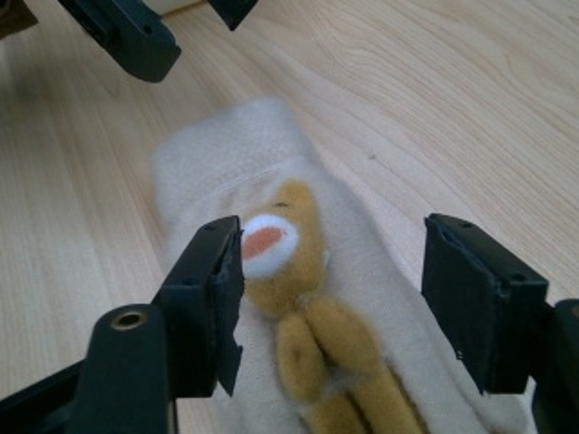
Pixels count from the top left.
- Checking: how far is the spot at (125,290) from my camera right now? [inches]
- roughly 7.3 in
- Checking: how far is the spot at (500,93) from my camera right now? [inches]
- roughly 9.1 in
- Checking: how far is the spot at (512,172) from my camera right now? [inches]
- roughly 8.0 in
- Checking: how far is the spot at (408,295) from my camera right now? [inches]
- roughly 5.9 in
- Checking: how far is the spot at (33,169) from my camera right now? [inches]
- roughly 9.0 in
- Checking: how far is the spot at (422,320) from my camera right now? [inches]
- roughly 5.8 in
